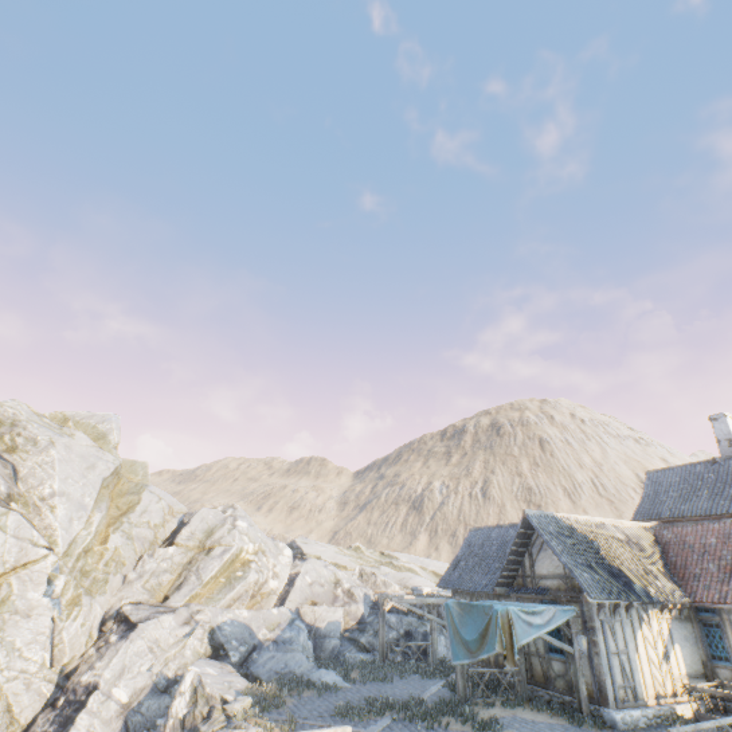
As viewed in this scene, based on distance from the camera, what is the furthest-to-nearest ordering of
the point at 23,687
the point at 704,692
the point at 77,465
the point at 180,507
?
the point at 180,507 → the point at 77,465 → the point at 23,687 → the point at 704,692

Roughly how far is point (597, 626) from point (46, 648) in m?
20.8

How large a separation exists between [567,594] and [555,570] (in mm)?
920

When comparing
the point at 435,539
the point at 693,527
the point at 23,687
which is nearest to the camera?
the point at 23,687

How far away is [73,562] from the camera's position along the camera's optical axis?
2067 centimetres

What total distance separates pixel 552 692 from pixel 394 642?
831 cm

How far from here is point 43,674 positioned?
57.4ft

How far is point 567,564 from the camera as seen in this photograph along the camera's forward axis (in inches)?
627

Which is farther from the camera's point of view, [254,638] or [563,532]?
[254,638]

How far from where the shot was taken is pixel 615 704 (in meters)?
14.2

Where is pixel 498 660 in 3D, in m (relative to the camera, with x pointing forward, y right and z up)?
(19.23, 5.76, -12.60)

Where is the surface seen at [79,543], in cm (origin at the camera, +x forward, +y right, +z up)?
(2128, -1362, -838)

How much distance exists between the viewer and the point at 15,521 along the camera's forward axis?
19.3 meters

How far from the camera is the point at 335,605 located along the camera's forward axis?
26.3 meters

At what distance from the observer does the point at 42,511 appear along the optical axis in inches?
816

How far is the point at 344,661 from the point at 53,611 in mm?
12804

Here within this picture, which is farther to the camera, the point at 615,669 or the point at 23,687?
the point at 23,687

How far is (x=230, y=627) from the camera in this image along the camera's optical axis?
20269mm

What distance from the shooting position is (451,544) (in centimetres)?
7494

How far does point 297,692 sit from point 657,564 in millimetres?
15175

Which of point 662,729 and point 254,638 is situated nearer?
point 662,729

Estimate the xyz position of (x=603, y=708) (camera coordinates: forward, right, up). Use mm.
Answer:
(14232, 7582, -10832)

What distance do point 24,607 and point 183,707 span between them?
8.69m
